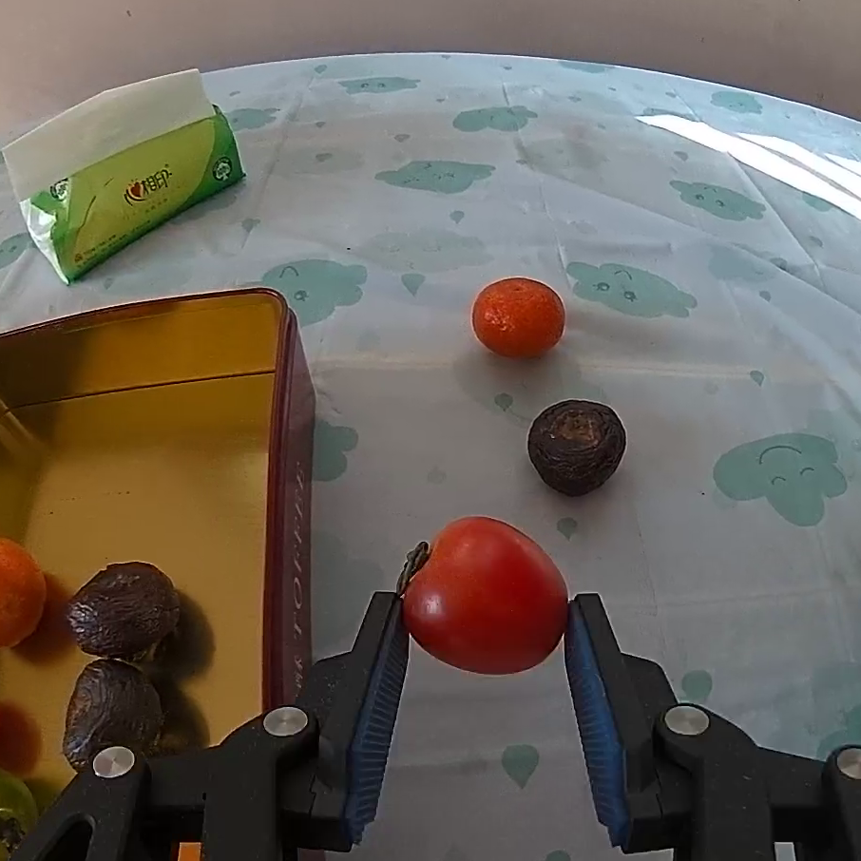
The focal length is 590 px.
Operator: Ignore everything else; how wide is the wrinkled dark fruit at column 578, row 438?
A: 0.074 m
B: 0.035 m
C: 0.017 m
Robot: B
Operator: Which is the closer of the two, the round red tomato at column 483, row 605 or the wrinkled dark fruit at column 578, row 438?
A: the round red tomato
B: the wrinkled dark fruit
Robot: A
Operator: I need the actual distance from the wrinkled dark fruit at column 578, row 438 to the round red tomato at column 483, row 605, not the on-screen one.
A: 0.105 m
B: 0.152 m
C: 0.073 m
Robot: A
